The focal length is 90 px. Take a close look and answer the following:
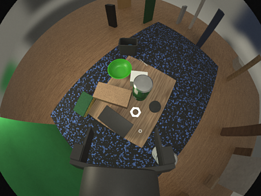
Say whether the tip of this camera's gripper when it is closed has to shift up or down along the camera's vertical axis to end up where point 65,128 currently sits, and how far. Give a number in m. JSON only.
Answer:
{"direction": "down", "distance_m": 0.105}

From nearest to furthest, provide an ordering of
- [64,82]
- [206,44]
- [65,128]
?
[65,128]
[64,82]
[206,44]

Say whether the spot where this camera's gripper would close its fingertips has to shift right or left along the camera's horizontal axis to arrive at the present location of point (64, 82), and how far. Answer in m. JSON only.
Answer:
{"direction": "left", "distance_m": 1.055}

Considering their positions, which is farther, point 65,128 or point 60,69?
point 60,69

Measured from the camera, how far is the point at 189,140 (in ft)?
3.331

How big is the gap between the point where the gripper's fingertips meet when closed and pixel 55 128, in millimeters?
611

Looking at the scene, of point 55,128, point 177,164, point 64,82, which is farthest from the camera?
point 64,82

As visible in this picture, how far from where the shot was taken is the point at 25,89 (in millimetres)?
1236

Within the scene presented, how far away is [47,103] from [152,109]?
1.706 m

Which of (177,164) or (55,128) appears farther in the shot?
(177,164)

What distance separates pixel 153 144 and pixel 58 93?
1.554 meters

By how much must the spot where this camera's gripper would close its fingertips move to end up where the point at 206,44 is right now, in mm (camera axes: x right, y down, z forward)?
(1949, -1410, 1422)

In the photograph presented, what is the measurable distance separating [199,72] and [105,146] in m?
0.653

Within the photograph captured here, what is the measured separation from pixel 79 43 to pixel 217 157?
11.245ft

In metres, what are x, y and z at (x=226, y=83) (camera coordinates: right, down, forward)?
(2.117, -0.312, 1.259)

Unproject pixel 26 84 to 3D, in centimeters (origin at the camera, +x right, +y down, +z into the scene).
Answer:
(-263.5, -34.7, 127.0)

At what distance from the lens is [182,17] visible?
1539mm

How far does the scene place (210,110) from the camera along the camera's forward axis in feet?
3.684

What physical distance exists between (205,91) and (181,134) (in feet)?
0.952

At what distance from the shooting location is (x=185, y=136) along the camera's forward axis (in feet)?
1.182

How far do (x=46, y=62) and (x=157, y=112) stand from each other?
2425 millimetres

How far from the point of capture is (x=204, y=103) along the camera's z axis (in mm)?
402

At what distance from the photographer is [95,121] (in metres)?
0.382

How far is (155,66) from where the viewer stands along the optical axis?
1.488ft

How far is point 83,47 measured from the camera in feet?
4.691

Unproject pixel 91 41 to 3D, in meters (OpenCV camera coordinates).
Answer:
(-0.755, -1.087, 1.468)
